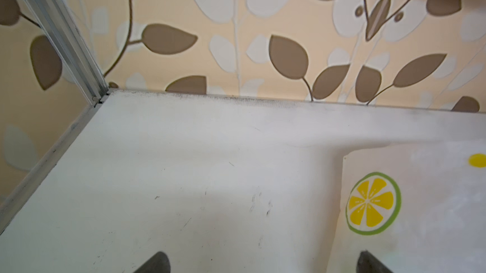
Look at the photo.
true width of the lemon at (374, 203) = 5.6 cm
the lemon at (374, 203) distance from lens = 19.6 cm
